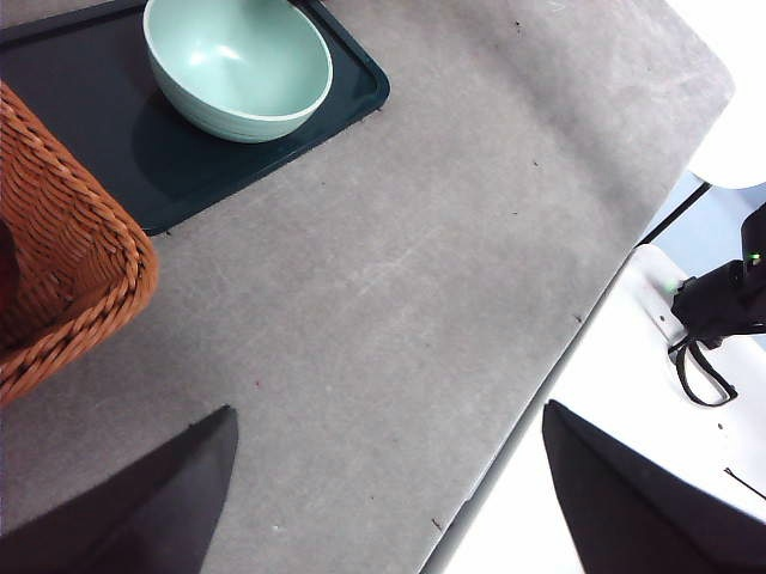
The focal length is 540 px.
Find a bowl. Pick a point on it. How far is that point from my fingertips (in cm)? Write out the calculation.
Where the fingertips would meet: at (396, 418), depth ≈ 12.3 cm
Bowl: at (243, 66), depth ≈ 41.4 cm
Forward = object depth - fingertip depth = 41.4 - 12.3 = 29.1 cm
Right of the fingertips ≈ -11.4 cm
Down from the fingertips ≈ -19.8 cm
Distance = √(forward² + right² + down²) = √(29.1² + (-11.4)² + (-19.8)²) = 37.0 cm
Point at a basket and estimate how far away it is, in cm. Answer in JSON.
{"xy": [86, 257], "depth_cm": 27.9}
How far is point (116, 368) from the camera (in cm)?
29.9
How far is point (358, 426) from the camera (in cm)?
34.5
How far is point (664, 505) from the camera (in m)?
0.079
